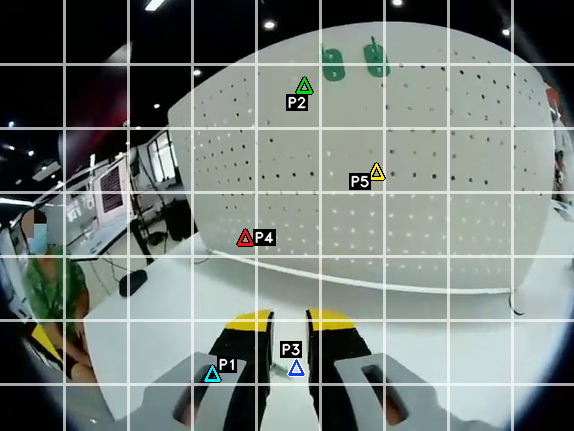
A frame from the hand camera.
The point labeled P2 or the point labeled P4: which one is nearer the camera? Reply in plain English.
Looks like the point labeled P2.
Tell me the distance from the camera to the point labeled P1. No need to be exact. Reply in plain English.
Approximately 5 cm.
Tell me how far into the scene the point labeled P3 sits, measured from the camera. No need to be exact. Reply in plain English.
The camera is 17 cm from the point labeled P3.
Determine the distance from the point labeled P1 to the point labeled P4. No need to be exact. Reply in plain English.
approx 32 cm
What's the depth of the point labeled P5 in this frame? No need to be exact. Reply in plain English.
Close to 20 cm.
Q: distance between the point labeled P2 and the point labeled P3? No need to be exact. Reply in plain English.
Around 34 cm.
